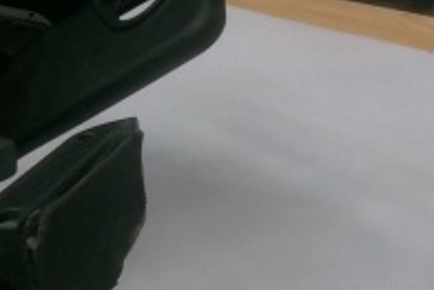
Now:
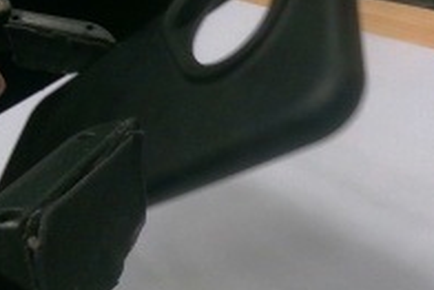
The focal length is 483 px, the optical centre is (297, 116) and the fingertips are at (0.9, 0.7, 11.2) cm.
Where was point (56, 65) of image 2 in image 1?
[1, 44]
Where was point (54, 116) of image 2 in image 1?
[0, 82]
